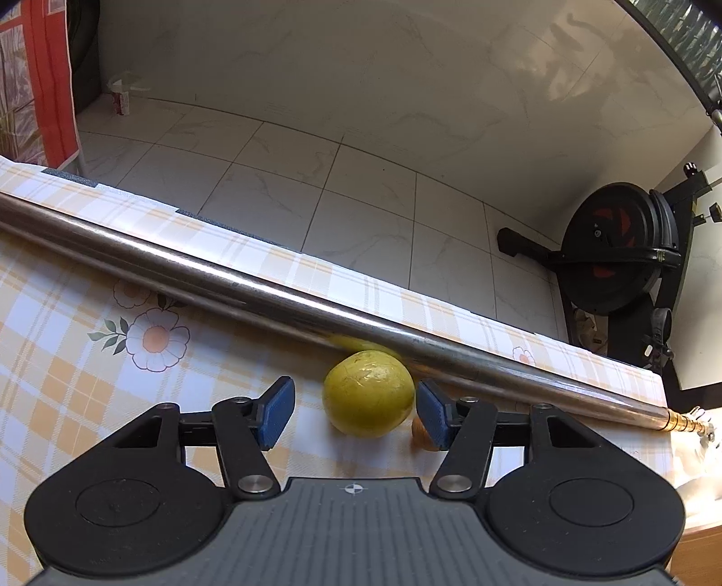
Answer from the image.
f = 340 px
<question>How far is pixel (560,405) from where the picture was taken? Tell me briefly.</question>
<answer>The z-distance from the camera to pixel (560,405) is 0.226 m.</answer>
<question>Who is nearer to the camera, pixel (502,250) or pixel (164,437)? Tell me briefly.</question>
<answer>Between pixel (164,437) and pixel (502,250), the nearer to the camera turns out to be pixel (164,437).</answer>
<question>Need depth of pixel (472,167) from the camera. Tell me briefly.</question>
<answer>Along the camera's viewing axis, pixel (472,167) is 1.112 m out.</answer>
